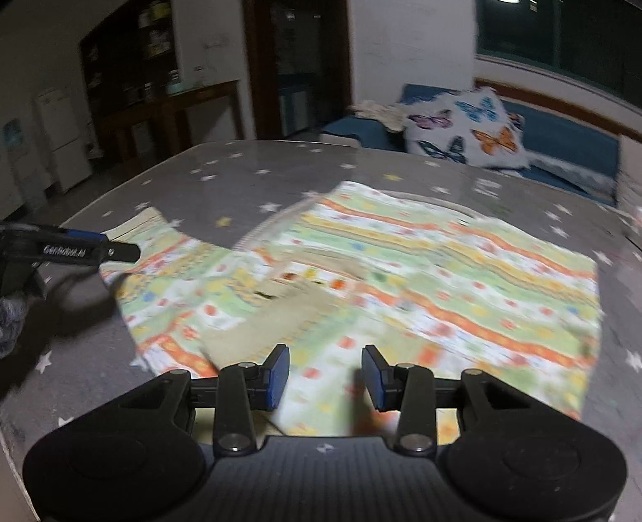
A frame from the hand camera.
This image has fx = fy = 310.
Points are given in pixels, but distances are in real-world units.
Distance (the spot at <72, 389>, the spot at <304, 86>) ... 3.60 m.
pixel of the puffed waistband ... No puffed waistband in view.
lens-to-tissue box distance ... Not in this picture.
